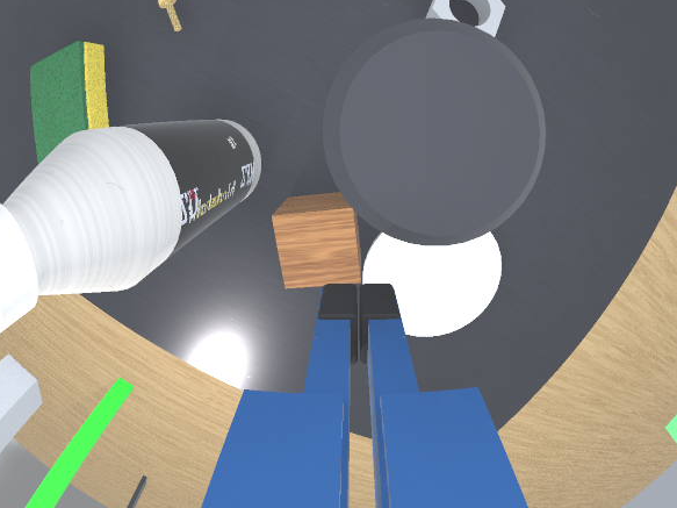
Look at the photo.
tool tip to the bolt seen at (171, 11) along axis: 10 centimetres
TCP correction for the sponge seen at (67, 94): 19 centimetres to the left / 10 centimetres up
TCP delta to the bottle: 7 centimetres to the left / 4 centimetres up / 3 centimetres back
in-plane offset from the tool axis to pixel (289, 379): 5 centimetres to the left / 14 centimetres down
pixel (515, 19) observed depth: 17 centimetres
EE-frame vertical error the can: 6 centimetres up
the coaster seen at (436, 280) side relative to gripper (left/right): right
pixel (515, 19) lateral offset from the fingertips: 10 centimetres to the right
